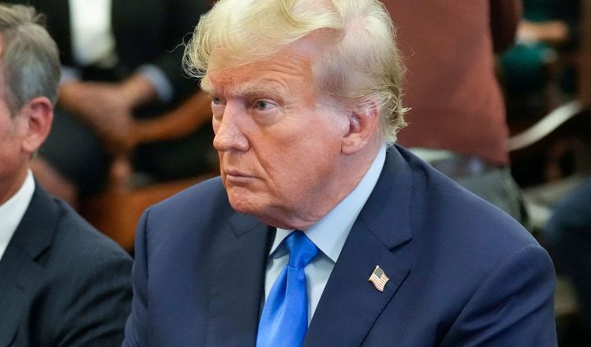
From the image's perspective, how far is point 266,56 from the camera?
155 inches

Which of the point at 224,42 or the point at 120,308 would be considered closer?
the point at 224,42

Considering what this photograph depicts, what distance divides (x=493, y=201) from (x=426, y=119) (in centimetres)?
32

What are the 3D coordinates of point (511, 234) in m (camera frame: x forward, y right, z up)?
(3.97, 0.31, -0.09)

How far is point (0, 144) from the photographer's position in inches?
207

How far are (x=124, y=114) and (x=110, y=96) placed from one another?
80mm

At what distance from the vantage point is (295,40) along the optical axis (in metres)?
3.92

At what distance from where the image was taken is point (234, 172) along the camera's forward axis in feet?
13.2

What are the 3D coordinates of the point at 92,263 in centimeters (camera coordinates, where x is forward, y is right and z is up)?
(503, -37, -16)

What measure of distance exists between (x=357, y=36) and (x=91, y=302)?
1.14 metres

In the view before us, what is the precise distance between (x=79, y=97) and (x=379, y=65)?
18.6 ft

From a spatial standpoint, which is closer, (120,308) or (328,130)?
(328,130)

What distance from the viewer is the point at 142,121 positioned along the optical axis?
33.1 ft

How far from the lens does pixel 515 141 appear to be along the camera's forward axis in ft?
34.3

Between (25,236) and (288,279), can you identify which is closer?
(288,279)

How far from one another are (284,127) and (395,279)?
0.89 ft

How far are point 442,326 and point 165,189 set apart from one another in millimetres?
6143

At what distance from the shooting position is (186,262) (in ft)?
14.1

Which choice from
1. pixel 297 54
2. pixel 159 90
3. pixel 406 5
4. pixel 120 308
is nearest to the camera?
pixel 297 54

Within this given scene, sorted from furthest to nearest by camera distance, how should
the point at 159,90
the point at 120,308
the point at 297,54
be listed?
the point at 159,90
the point at 120,308
the point at 297,54

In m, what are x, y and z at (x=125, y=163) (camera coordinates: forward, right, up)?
(9.74, -0.60, 0.04)

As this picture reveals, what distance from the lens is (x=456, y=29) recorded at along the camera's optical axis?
6685mm

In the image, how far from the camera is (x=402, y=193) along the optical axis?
4.13m
